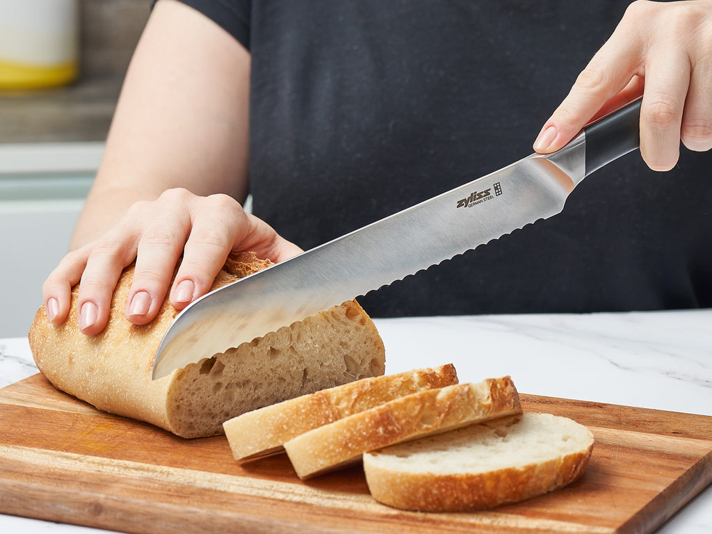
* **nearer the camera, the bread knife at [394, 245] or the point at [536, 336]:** bread knife at [394, 245]
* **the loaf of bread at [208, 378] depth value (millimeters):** 548
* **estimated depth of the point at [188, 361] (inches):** 21.0
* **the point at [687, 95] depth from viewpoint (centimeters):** 56.5
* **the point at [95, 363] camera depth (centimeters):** 57.3
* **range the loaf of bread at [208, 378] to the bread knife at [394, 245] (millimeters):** 103
